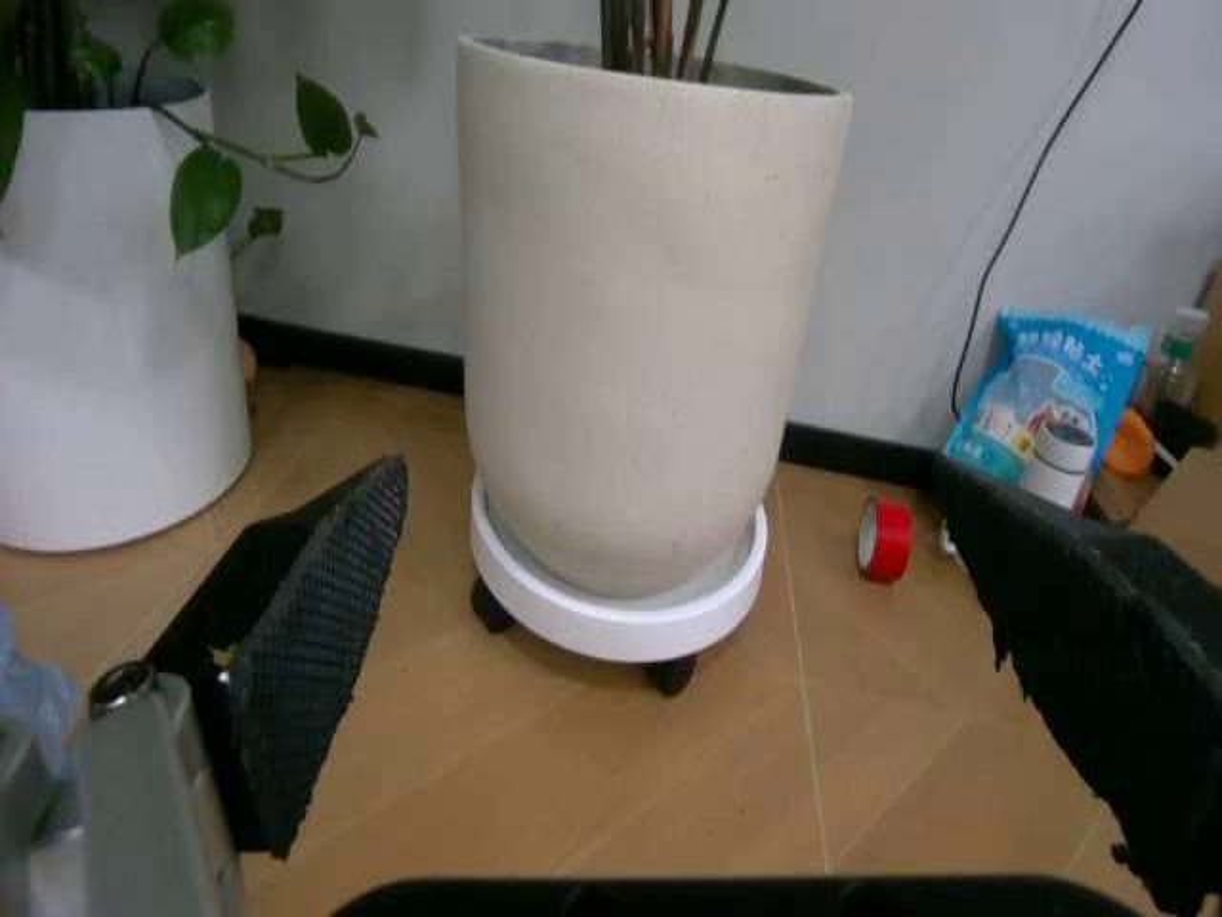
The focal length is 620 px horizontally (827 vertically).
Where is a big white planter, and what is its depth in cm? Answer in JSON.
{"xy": [640, 308], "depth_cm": 54.1}
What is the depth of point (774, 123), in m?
0.504
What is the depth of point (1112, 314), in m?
0.991
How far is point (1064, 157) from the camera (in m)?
0.927
